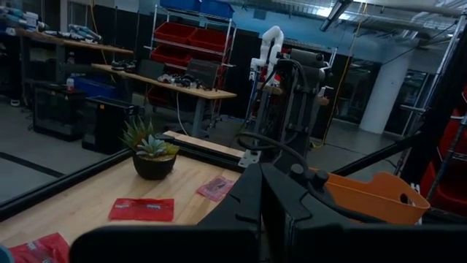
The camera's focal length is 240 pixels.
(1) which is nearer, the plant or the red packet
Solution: The red packet.
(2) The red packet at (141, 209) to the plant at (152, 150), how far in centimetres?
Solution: Roughly 12.9 cm.
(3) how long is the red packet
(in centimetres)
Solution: Roughly 11.3 cm.
